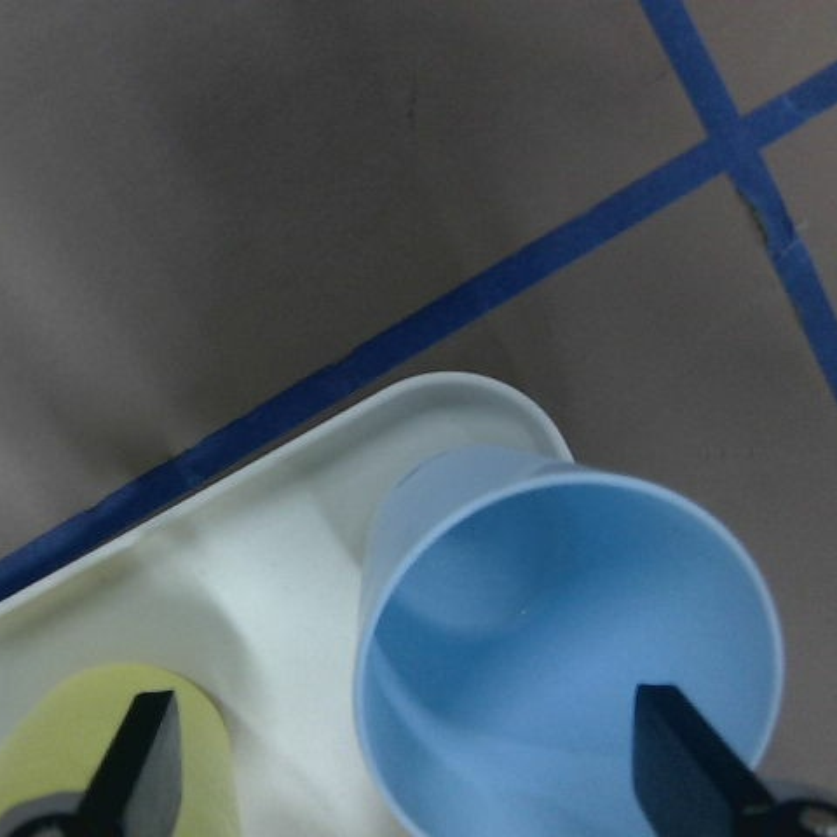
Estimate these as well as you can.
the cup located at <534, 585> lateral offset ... 1.6in to the right
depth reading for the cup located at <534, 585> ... 8.7in
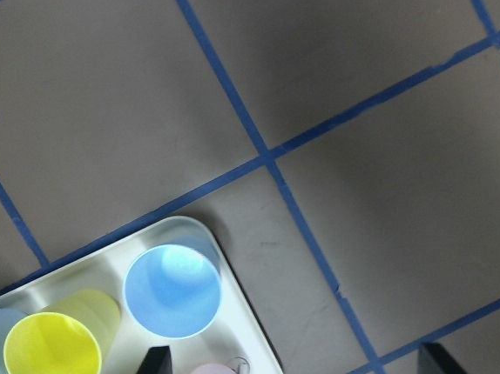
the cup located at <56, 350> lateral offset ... 7.6in to the left
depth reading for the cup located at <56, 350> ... 13.9in
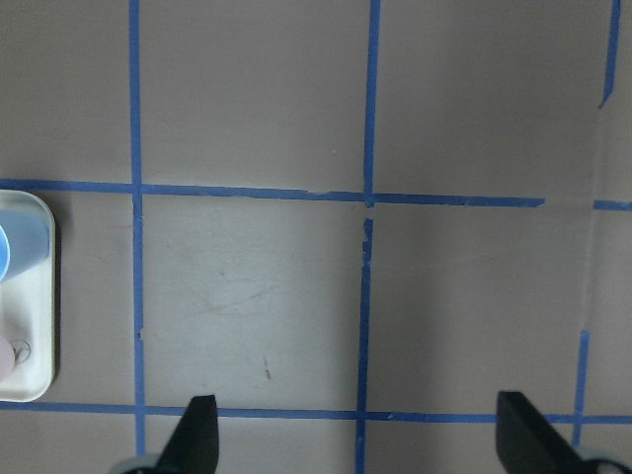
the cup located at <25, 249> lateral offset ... 11.3in to the left
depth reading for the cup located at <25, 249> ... 16.7in
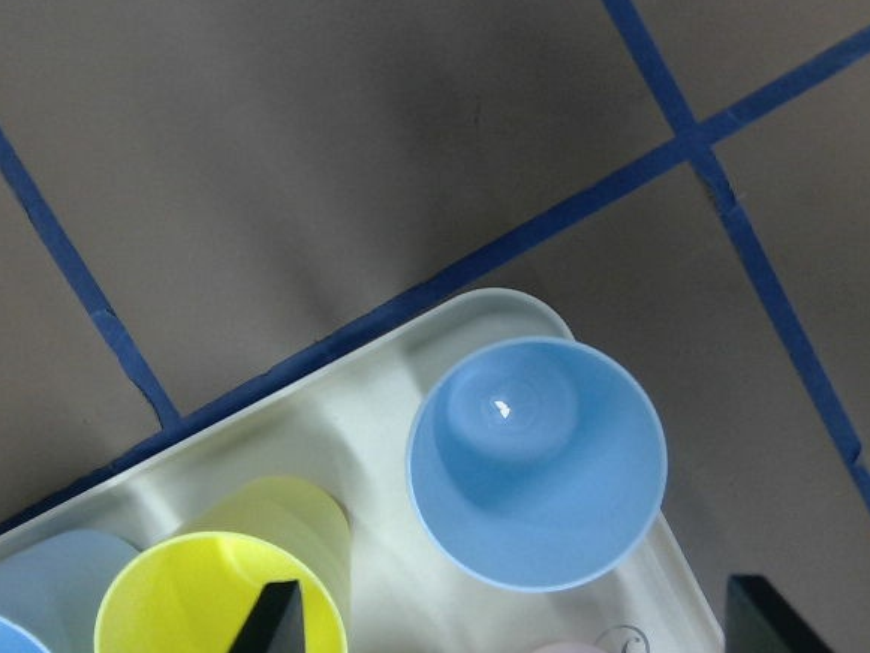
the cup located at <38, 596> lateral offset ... 5.9in to the left
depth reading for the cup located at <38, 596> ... 8.9in
